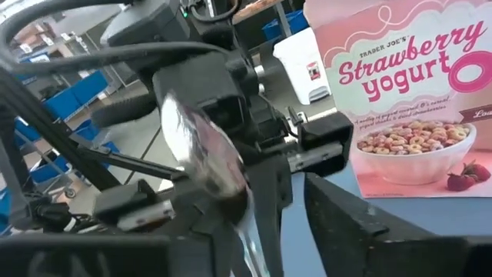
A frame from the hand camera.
Query: displacement to the pink box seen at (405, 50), fingertip origin, gripper axes
Options: 15 cm left; 5 cm down; 16 cm forward | 15 cm right; 5 cm up; 16 cm forward | 15 cm right; 5 cm down; 16 cm forward | 15 cm left; 5 cm up; 16 cm forward
Result: 15 cm right; 5 cm up; 16 cm forward
Query: What about the dark red fruit seen at (460, 183), within 20 cm of the jaw tips?
Options: Yes | No
Result: No
